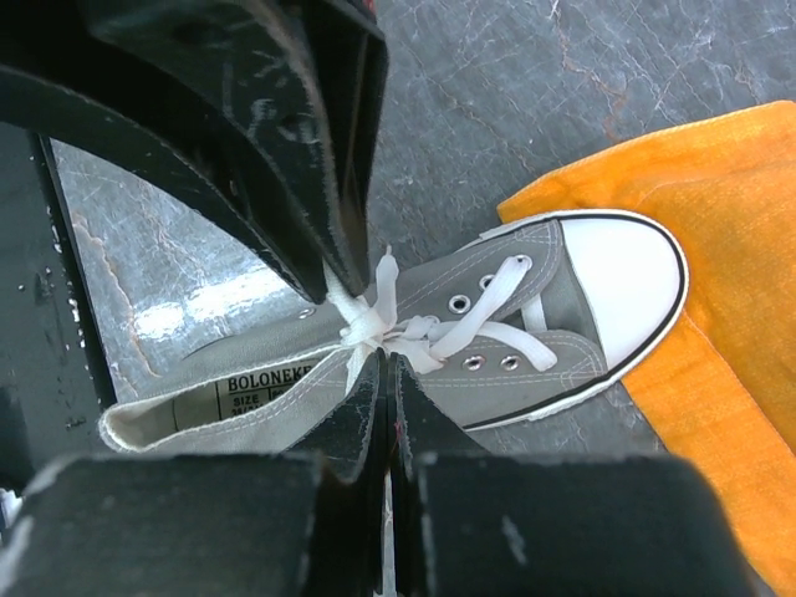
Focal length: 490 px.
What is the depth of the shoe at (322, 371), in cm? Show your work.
Actual size ≈ 24.4 cm
Opposite edges: (101, 429), (687, 278)
Size in pixels = √((687 − 101)² + (429 − 278)²) = 605 px
Distance = focal length × actual size / size in pixels = 490 × 24.4 / 605 = 19.8 cm
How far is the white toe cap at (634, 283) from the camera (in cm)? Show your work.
Actual size ≈ 6.0 cm
Opposite edges: (611, 216), (655, 342)
Size in pixels = √((655 − 611)² + (342 − 216)²) = 133 px
Distance = focal length × actual size / size in pixels = 490 × 6.0 / 133 = 22.1 cm
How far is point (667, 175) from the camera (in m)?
0.230
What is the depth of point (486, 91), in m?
0.271
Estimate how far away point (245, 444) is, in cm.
19.5
